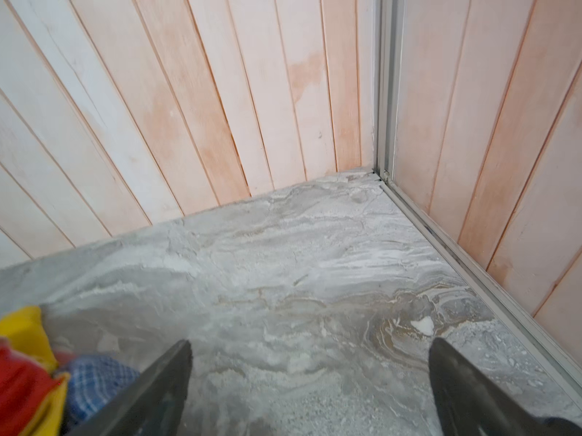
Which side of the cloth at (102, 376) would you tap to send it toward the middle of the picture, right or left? left
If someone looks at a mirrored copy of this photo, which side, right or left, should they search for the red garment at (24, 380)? right
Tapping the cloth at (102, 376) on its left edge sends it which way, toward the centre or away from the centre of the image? toward the centre
